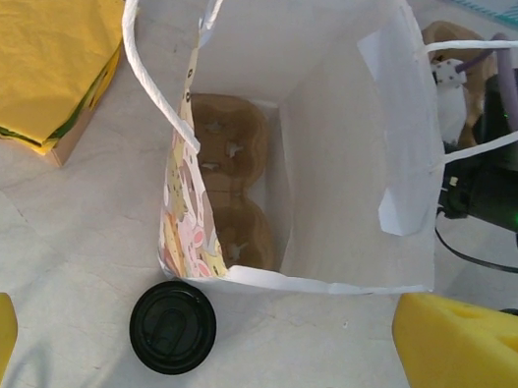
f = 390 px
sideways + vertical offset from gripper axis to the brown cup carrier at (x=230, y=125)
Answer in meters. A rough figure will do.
0.03 meters to the right; 0.09 meters down

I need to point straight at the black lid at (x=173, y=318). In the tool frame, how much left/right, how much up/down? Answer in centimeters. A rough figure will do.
3 centimeters to the left; 25 centimeters down

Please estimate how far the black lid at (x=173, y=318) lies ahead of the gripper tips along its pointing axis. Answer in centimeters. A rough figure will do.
Around 23 centimeters

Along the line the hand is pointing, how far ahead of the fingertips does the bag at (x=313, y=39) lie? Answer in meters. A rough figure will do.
Around 0.27 meters

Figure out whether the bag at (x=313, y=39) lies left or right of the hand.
Right

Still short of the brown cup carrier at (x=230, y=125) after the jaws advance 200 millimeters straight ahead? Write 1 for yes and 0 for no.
1

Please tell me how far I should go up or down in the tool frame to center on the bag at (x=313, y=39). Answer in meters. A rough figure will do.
0.03 meters up

